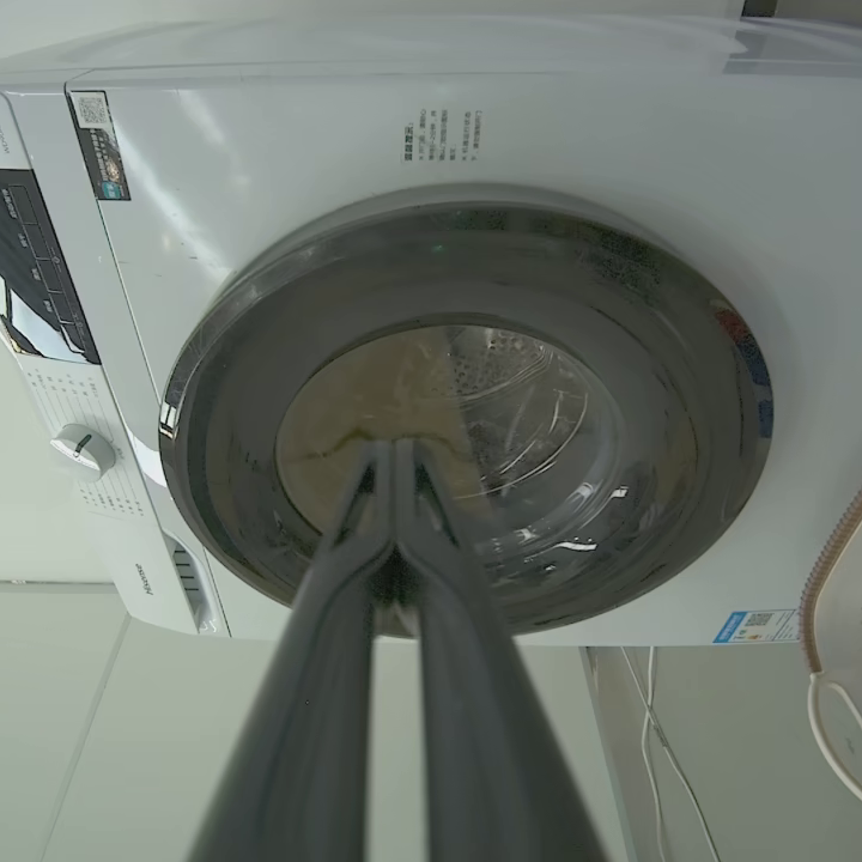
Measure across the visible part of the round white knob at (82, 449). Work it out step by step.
Actual size: about 5.1 cm
Endpoints: (63, 430), (104, 472)
Apparent size = sqrt((104 - 63)^2 + (472 - 430)^2) = 59 px
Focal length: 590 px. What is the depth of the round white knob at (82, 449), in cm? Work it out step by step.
Distance from the camera = focal length * actual size / apparent size = 590 * 5.1 / 59 = 51.0 cm
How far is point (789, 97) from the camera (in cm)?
34.0
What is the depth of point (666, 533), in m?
0.527
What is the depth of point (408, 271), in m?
0.367
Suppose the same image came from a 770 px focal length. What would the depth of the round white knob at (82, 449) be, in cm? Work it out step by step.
Distance from the camera = focal length * actual size / apparent size = 770 * 5.1 / 59 = 66.6 cm
